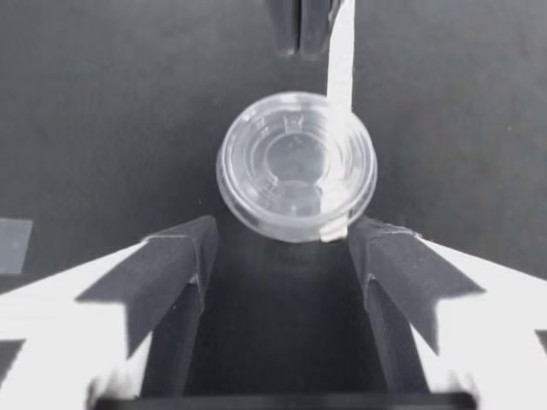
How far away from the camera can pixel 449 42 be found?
0.210 metres

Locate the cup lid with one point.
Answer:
[295, 162]

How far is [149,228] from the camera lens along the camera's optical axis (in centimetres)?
17.5

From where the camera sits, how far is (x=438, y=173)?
0.618 ft

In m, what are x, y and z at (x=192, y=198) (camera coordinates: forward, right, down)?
(0.179, -0.032, -0.001)

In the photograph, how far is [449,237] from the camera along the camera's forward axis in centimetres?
17.8

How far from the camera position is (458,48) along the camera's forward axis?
8.22 inches

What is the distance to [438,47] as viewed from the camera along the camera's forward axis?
0.685 feet

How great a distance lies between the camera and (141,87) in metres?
0.196

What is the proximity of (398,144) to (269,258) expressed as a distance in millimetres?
61

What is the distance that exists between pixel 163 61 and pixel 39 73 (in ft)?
0.146

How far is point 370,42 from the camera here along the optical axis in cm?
20.9

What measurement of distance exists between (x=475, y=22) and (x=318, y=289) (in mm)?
125

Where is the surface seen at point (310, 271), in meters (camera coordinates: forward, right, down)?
(0.174, 0.006, 0.022)

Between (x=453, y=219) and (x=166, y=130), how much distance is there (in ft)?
0.336
